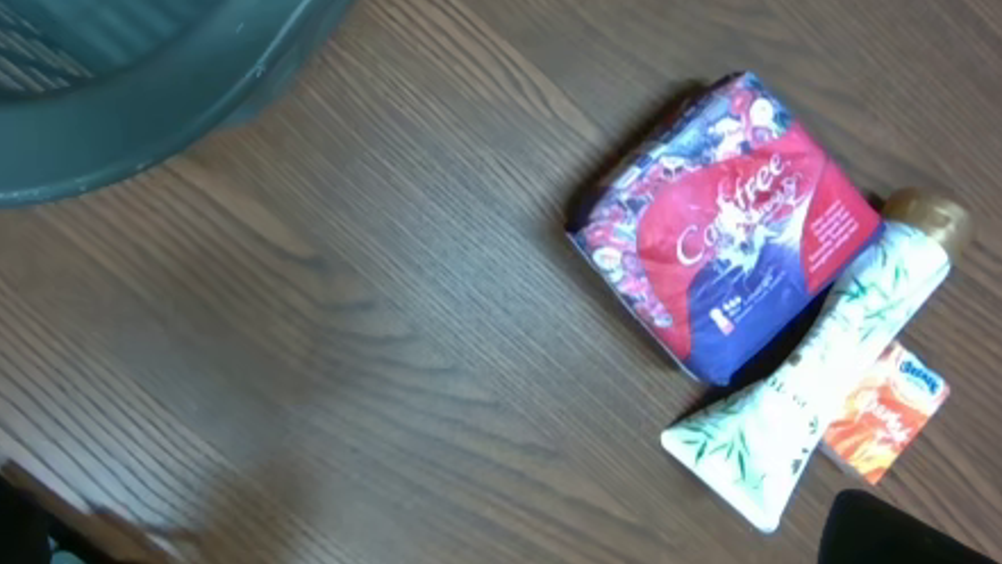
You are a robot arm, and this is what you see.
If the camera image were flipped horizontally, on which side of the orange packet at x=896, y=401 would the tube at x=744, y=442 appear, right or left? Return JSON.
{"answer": "right"}
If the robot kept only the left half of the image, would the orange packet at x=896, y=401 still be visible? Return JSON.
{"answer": "no"}
